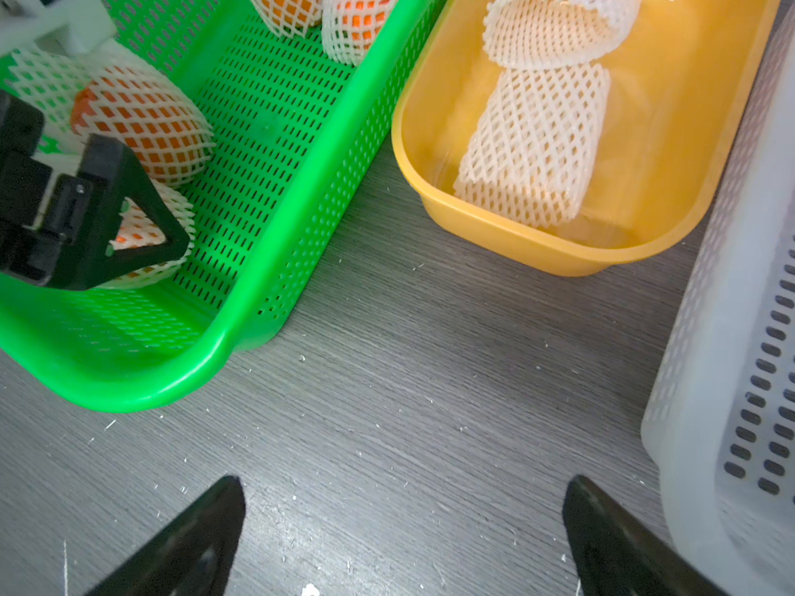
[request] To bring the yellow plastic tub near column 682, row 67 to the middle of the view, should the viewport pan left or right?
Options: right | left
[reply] right
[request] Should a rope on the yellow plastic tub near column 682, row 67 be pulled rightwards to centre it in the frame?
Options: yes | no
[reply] no
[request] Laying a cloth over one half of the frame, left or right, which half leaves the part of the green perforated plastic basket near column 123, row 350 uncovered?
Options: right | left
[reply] right
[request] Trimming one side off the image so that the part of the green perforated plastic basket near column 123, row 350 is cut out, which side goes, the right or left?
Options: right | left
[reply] left
